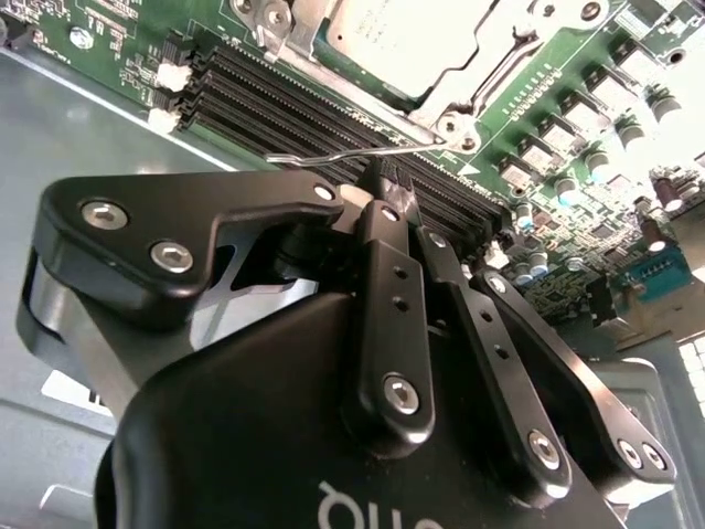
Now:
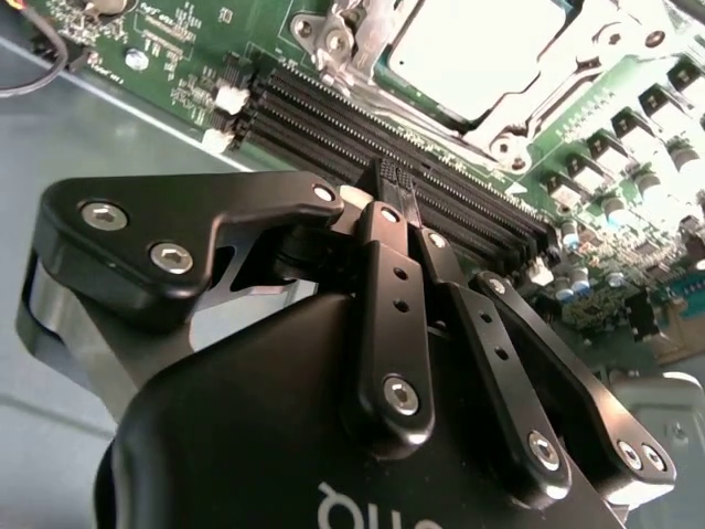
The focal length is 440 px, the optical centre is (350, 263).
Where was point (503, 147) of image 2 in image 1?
[450, 126]
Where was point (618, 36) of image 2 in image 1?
[552, 8]
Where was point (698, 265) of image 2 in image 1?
[653, 248]
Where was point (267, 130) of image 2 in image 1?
[216, 111]
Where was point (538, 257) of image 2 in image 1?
[494, 241]
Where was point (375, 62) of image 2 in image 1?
[314, 37]
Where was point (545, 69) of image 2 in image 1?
[483, 43]
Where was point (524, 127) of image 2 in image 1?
[470, 105]
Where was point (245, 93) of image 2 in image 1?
[187, 71]
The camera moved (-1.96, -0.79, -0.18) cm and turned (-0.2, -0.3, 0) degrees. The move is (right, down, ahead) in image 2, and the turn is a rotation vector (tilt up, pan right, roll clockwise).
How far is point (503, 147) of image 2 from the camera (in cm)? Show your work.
Match in image 1: (450, 126)
Lens distortion: small
Without the rotation = (450, 126) rotated by (0.2, 0.3, 0) degrees = (453, 124)
Shift in x = 453 - 503 = -50 px
Pixels from centre = 453 - 350 = 103 px
Depth = (focal length · move right - pixels from centre · move ahead) / shift = (440 · (-1.96) - 103 · (-0.18)) / (-50) = (-862.4 - (-18.54)) / (-50) = -843.86 / (-50) = 16.9 cm
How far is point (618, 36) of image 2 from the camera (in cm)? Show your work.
Match in image 1: (552, 8)
Lens distortion: small
Without the rotation = (552, 8) rotated by (0.2, 0.3, 0) degrees = (555, 5)
Shift in x = 555 - 618 = -63 px
Pixels from centre = 555 - 350 = 205 px
Depth = (focal length · move right - pixels from centre · move ahead) / shift = (440 · (-1.96) - 205 · (-0.18)) / (-63) = (-862.4 - (-36.9)) / (-63) = -825.5 / (-63) = 13.1 cm
